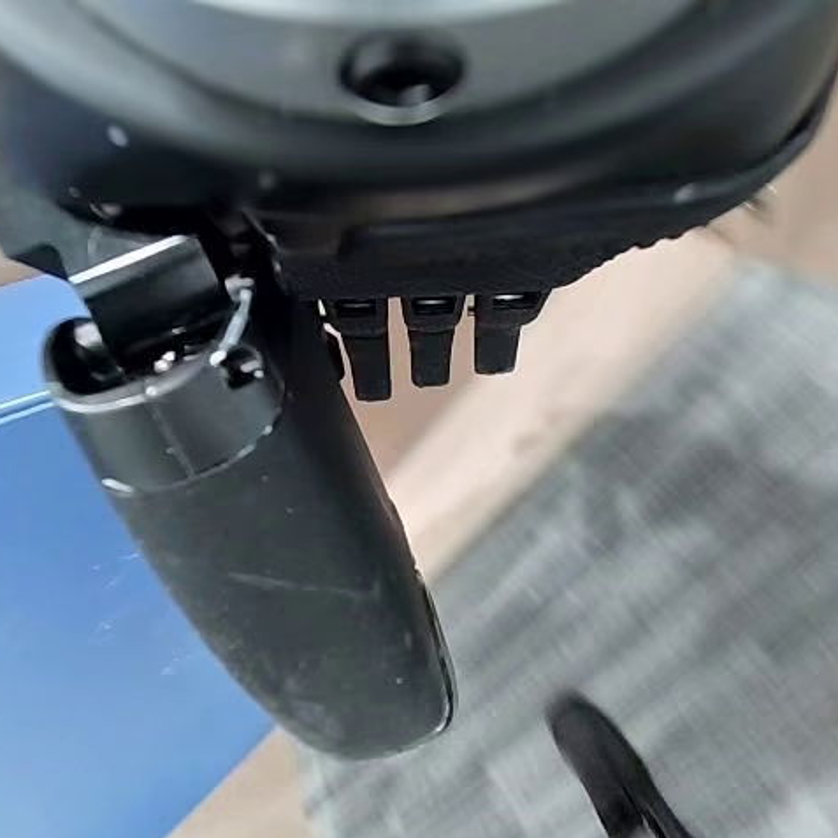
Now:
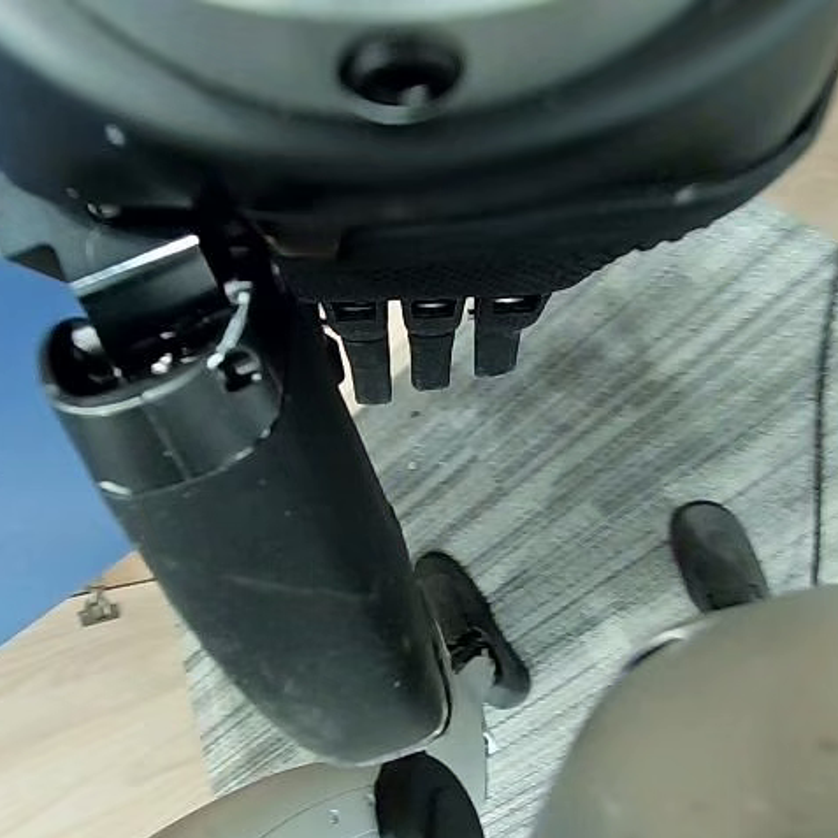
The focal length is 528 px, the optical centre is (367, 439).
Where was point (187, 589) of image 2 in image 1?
on the gripper
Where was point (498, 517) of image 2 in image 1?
[644, 660]
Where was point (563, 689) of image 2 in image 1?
out of view
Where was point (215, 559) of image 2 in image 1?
on the gripper
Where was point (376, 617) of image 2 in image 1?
on the gripper
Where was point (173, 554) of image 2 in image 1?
on the gripper
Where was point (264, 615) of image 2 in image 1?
on the gripper
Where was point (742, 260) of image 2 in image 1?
out of view
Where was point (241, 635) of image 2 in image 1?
on the gripper
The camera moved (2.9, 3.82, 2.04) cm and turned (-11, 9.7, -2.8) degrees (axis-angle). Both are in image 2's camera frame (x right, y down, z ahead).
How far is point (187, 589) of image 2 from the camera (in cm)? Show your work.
Same point in image 1: it moves with the camera, so can't triangulate
Depth by eye ≈ 8.1 cm
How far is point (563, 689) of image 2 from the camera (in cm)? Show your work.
Same point in image 1: out of view, so can't triangulate
Depth by eye ≈ 57.3 cm
